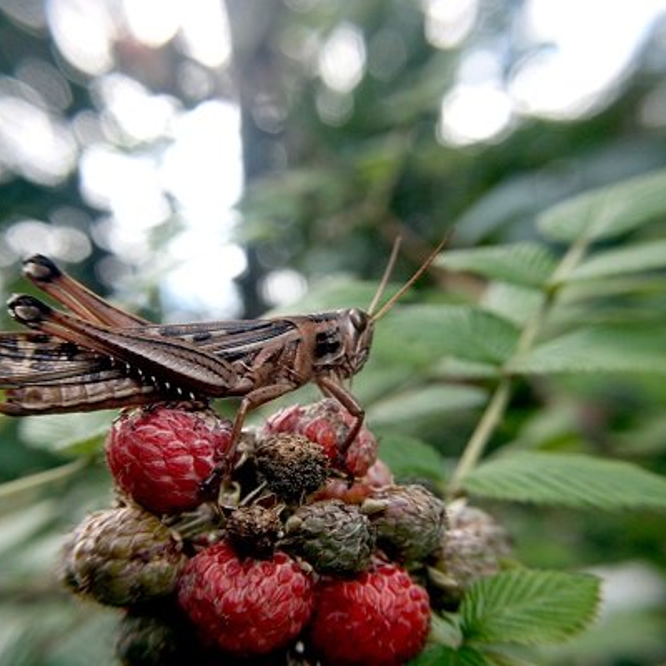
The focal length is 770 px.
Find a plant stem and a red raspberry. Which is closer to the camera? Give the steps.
Plant stem: at (508, 377), depth ≈ 11.7 cm
Red raspberry: at (245, 600), depth ≈ 7.6 cm
Depths: 7.6 < 11.7
Closer to the camera: red raspberry
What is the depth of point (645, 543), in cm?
15.5
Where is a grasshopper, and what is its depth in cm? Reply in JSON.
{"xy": [145, 353], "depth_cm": 10.1}
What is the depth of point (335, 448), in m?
0.089
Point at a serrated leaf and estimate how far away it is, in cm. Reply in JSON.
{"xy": [573, 483], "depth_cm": 9.4}
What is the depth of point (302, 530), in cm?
8.2
